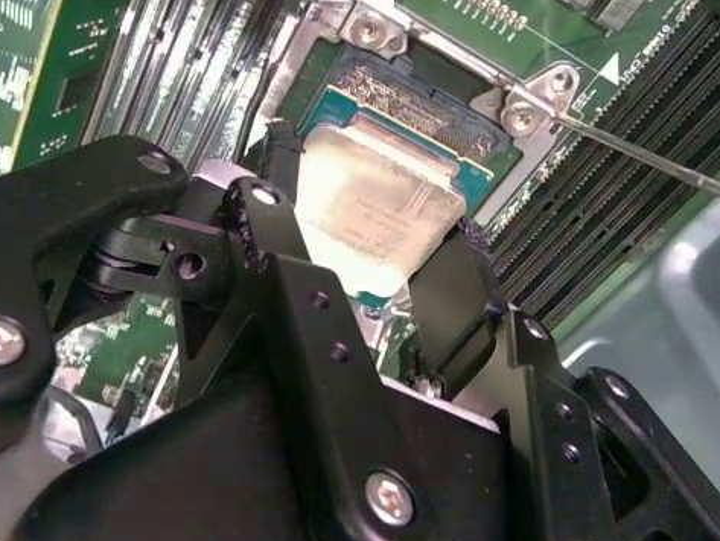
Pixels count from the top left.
**Please determine whether point 143,172 is closer to the camera than point 410,185. Answer yes or no.**
yes

**Point 241,70 is how far from point 595,494?**
4.9 in

**How much distance separates the camera from point 312,304?**
3.3 in

**Please tell me whether point 466,526 or point 241,70 is farther from the camera.**
point 241,70

**Estimate the distance from the camera to point 595,494.**
3.3 in

